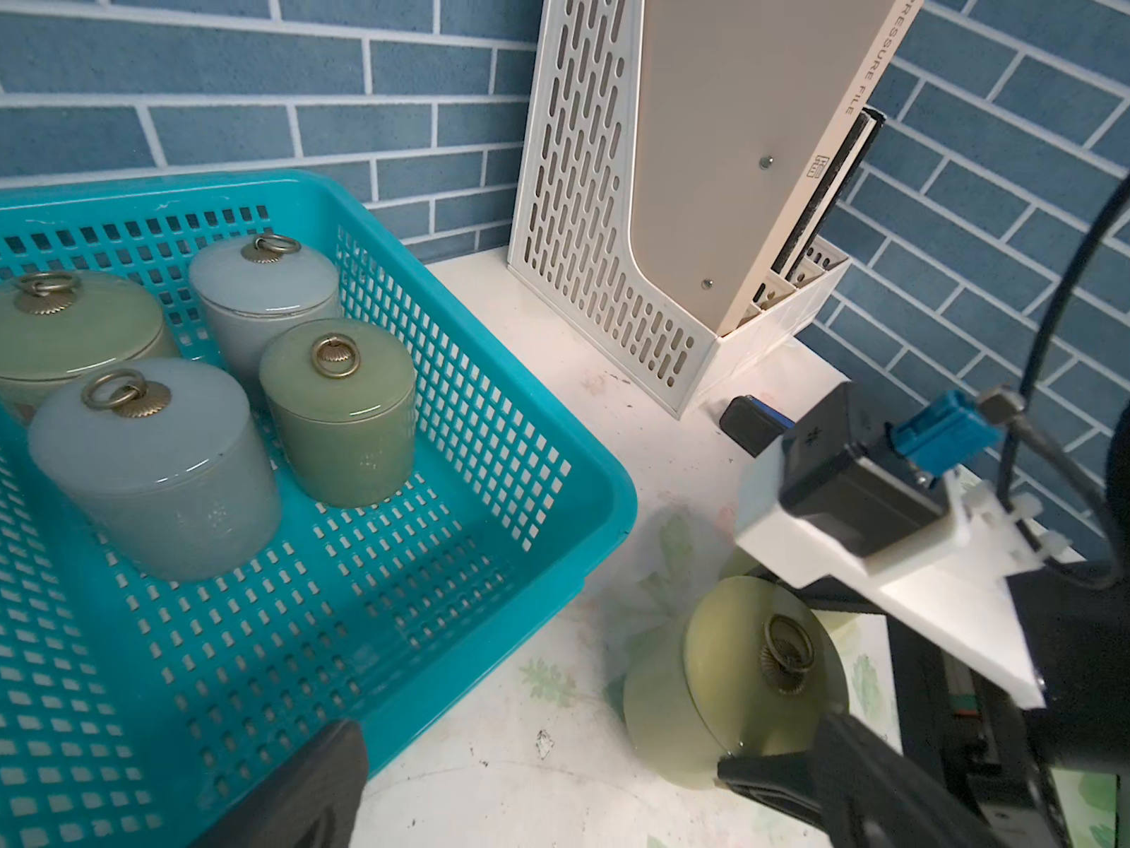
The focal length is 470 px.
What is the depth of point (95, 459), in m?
0.203
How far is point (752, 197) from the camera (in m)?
0.340
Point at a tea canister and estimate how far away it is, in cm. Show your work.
Pixel: (148, 446)
Edges: (117, 369), (196, 580)
Apparent span = sqrt((196 - 117)**2 + (580 - 369)**2) = 225 px
True span ~ 10.9 cm
Distance from the camera = focal length * true span / apparent span = 470 * 10.9 / 225 = 22.8 cm
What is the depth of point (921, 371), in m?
0.586
